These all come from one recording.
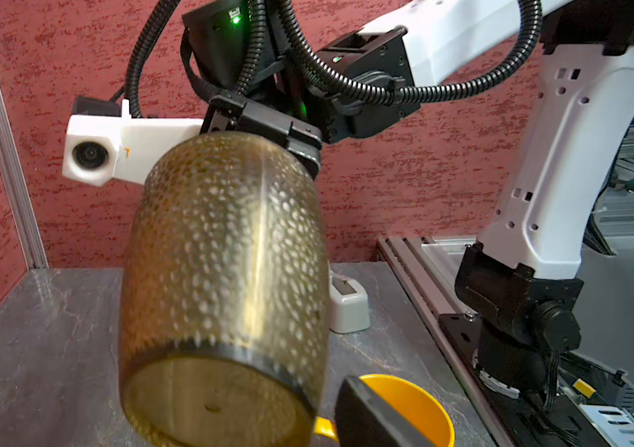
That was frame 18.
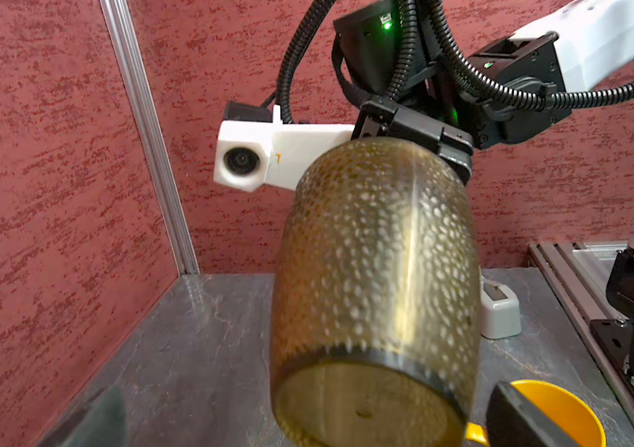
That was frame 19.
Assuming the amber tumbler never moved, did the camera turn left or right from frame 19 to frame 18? Right.
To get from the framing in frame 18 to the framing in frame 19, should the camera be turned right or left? Left.
